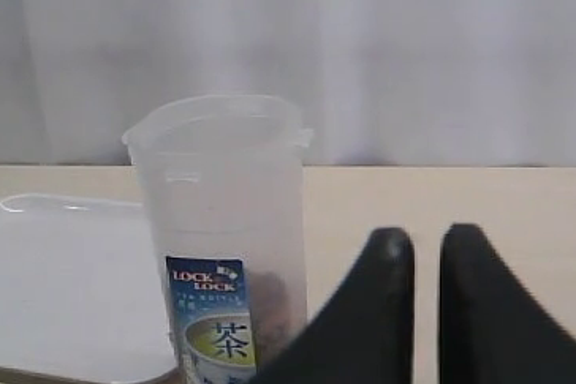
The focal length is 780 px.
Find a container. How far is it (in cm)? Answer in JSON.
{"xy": [217, 163], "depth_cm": 34.4}
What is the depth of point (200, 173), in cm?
34.5
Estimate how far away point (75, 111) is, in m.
0.743
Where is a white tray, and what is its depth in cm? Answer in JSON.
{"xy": [41, 286], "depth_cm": 56.2}
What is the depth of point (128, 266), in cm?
58.4
